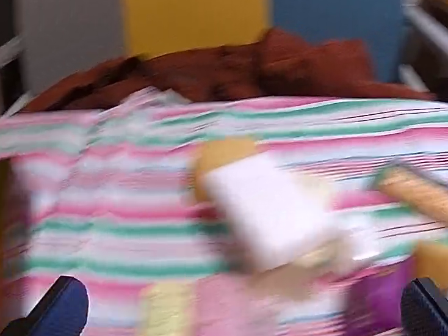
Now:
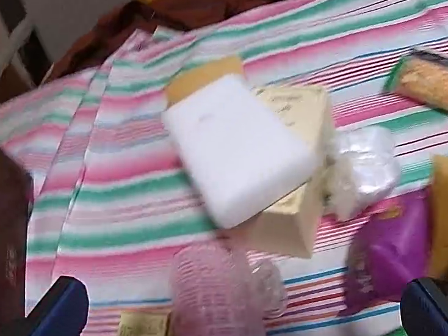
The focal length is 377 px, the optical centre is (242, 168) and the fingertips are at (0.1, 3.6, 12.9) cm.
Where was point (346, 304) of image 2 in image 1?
out of view
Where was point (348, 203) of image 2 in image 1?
[348, 265]
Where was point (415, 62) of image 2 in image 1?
[396, 169]
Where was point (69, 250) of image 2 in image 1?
[85, 271]
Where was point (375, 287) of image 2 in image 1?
[372, 322]
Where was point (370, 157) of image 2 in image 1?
[366, 233]
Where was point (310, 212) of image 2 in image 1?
[314, 269]
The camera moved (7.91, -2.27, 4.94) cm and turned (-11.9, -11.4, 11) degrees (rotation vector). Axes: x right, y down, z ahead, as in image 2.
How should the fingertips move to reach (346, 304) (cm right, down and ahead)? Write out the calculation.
In image 1: out of view, so can't triangulate
Estimated depth ≈ 19.1 cm
Right of the camera ≈ 5.7 cm
Down from the camera ≈ 7.4 cm
From the fingertips = (right, down, depth) - fingertips = (5.7, 7.4, 19.1) - (0.1, 3.6, 12.9) = (5.6, 3.8, 6.2) cm
If I closed now, would that point be between the fingertips? no
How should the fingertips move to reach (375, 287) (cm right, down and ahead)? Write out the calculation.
In image 1: (372, 322)
Lens distortion: too large to triangulate
Estimated depth ≈ 16.5 cm
Right of the camera ≈ 6.3 cm
Down from the camera ≈ 5.6 cm
From the fingertips = (right, down, depth) - fingertips = (6.3, 5.6, 16.5) - (0.1, 3.6, 12.9) = (6.2, 2.0, 3.6) cm
If I closed now, would that point be between the fingertips? no
